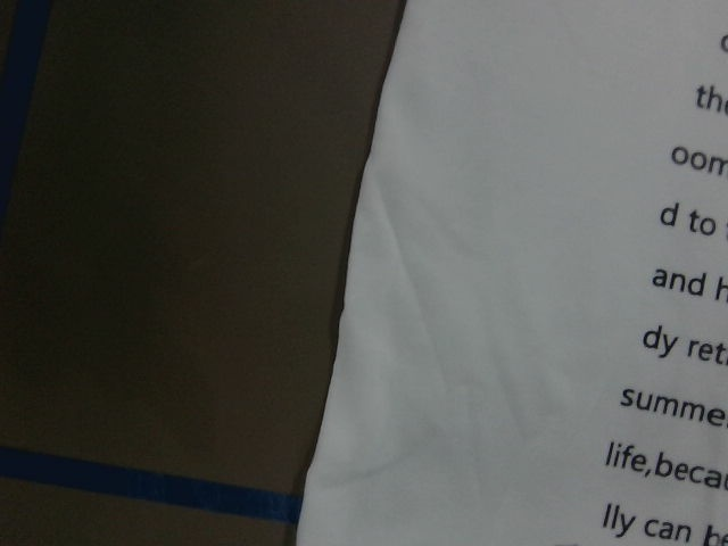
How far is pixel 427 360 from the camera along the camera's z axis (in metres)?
0.177

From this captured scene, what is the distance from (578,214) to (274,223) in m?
0.103

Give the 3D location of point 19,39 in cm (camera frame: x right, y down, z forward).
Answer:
(-10.7, -7.4, 16.3)

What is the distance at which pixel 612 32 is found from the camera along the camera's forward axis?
18.1cm

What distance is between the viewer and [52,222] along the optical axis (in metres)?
0.167

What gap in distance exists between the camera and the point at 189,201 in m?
0.171

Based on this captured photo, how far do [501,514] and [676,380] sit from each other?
7.6 centimetres

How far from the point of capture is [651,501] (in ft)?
0.597

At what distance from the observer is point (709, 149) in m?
0.185

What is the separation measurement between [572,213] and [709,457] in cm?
9.8

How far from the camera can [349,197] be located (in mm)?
176

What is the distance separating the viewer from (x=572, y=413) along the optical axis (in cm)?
18.1

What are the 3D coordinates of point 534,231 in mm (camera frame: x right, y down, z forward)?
(58, -15, 180)

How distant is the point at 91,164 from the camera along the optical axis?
167 millimetres

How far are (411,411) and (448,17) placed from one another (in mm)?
132

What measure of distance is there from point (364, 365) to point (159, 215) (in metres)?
0.083

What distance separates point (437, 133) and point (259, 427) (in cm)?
11.4

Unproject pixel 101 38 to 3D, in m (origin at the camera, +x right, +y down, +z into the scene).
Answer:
(-0.083, -0.075, 0.166)
